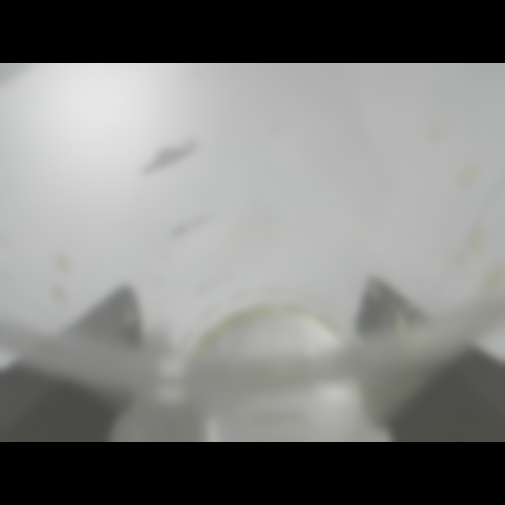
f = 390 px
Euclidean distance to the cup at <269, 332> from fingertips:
1 centimeter
